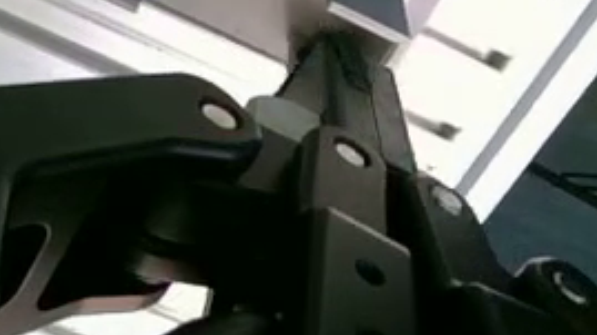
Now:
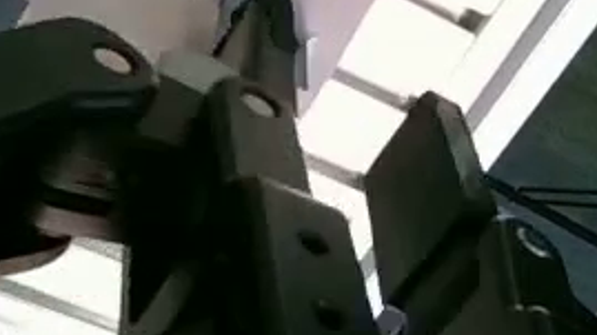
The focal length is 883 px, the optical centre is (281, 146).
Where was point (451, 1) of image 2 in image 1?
out of view
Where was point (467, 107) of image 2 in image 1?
[543, 61]
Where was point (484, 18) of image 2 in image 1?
out of view
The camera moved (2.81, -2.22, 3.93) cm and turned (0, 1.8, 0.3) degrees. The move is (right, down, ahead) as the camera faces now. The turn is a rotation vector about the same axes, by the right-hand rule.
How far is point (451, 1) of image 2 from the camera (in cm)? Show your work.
In image 1: out of view, so can't triangulate
Depth by eye ≈ 31.7 cm
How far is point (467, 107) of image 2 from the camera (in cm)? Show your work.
In image 1: (543, 61)
Lens distortion: small
Without the rotation = (543, 61) rotated by (0, -1.8, -0.3) degrees = (513, 60)
Parallax in y = 60 − 107 = -47 px
Pixels from centre = 60 − 146 = -86 px
Depth = (focal length × move down − pixels from centre × move ahead) / parallax = (883 × (-2.22) − (-86) × 3.93) / (-47) = (-1960.26 − (-337.98)) / (-47) = -1622.28 / (-47) = 34.5 cm
